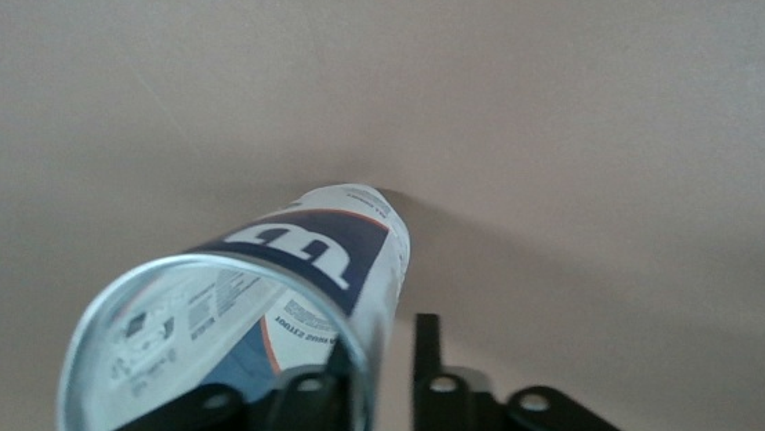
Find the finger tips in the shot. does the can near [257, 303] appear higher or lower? In the shot, the can near [257, 303] appears higher than the finger tips.
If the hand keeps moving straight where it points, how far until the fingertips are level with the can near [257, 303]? 5.9 centimeters along the approach axis.
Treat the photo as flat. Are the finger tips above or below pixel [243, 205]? In the photo, the finger tips are below pixel [243, 205].
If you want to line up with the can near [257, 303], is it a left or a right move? Confirmed: left.
